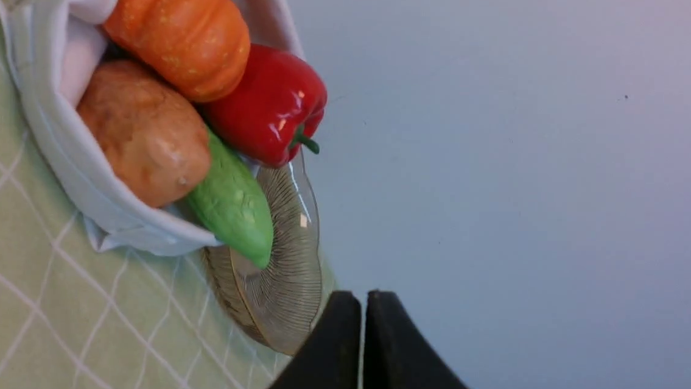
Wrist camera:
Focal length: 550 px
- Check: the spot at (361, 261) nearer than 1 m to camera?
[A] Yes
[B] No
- A
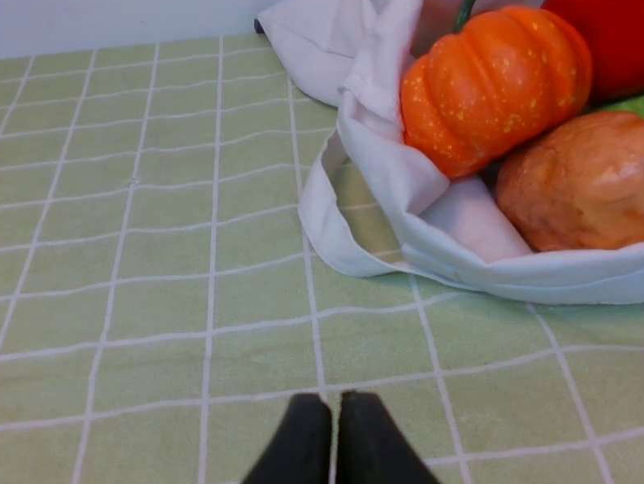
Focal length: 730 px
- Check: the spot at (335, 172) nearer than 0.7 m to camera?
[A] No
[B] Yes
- B
